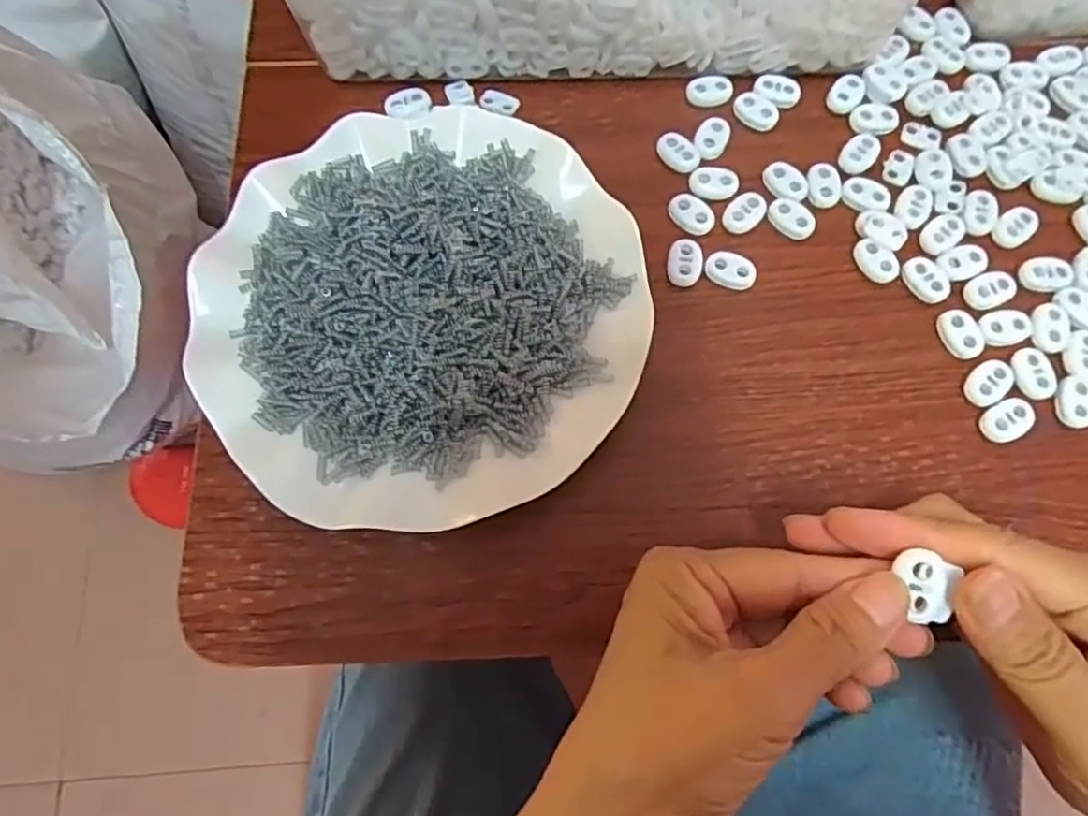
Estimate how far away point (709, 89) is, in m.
0.34
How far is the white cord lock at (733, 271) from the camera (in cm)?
30.6
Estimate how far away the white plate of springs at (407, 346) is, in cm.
29.0
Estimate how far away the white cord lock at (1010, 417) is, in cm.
28.4
